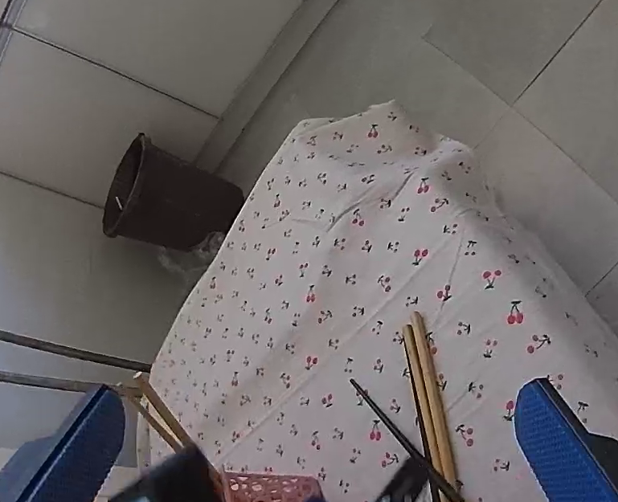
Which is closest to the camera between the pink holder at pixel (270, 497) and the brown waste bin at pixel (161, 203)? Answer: pink holder
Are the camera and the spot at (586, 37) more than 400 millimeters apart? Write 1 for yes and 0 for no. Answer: 1
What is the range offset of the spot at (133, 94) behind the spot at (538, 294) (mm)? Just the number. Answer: 853
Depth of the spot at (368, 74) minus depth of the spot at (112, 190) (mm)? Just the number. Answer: -243
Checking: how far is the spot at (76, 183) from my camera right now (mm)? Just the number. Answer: 1293
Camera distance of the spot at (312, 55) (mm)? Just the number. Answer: 1212
